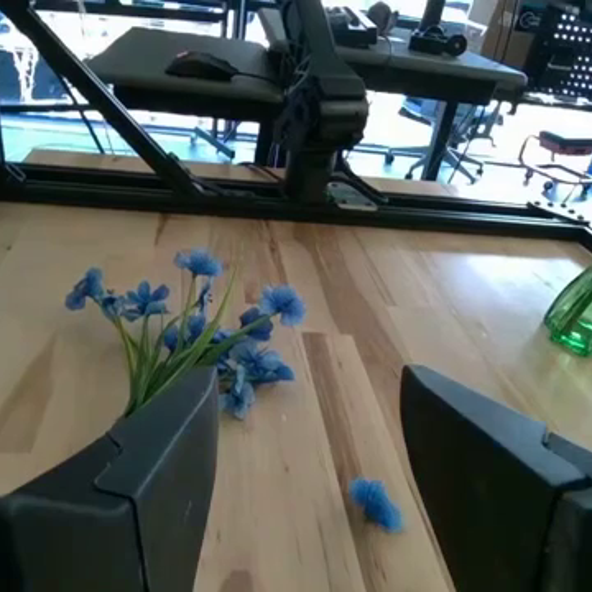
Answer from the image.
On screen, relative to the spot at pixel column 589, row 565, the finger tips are higher.
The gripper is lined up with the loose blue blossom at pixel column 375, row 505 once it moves 49 mm right and 161 mm down.
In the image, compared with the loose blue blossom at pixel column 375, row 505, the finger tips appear higher.
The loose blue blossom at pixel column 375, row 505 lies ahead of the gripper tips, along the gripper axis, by 148 mm.
